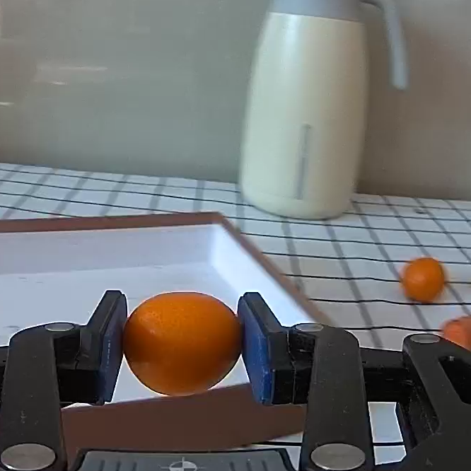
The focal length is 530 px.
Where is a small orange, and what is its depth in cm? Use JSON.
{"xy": [182, 338], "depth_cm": 12.5}
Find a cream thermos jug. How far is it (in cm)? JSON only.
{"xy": [303, 131], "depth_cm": 54.1}
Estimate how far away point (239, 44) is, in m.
0.66
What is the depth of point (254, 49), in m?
0.66
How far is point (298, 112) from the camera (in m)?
0.54
